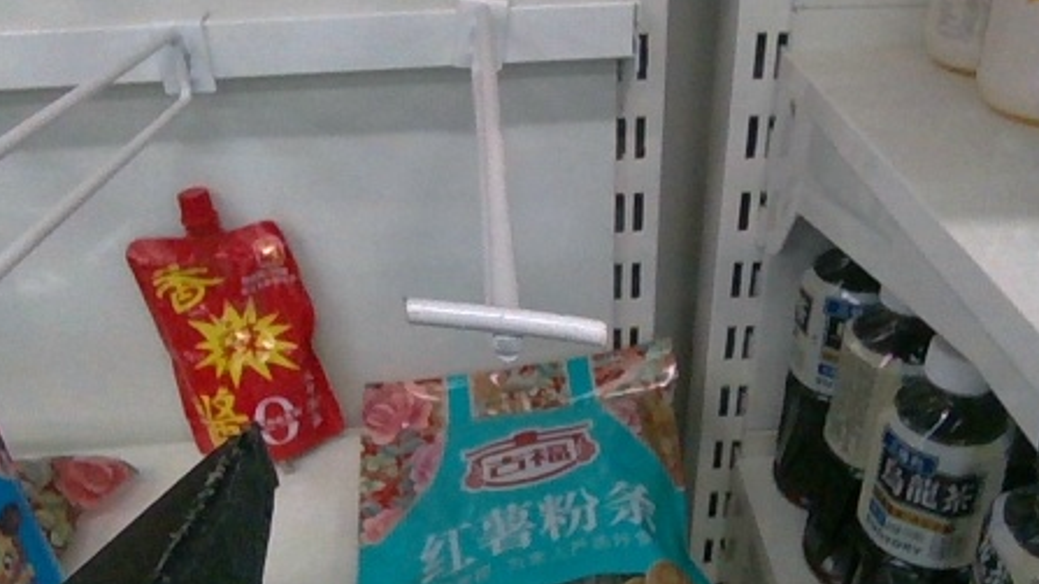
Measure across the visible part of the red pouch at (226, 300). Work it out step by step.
Physical size ~ 17.5 cm
Edges: (186, 192), (287, 460)
Size in pixels = sqrt((287 - 186)**2 + (460 - 192)**2) = 286 px
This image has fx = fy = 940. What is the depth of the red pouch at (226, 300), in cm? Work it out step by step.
Depth = focal length * physical size / size in pixels = 940 * 17.5 / 286 = 57.5 cm
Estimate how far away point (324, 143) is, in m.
0.517
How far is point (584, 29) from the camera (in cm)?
47.8
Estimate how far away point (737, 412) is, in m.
0.658
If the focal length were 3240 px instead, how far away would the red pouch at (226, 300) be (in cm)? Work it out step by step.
Depth = focal length * physical size / size in pixels = 3240 * 17.5 / 286 = 198.3 cm
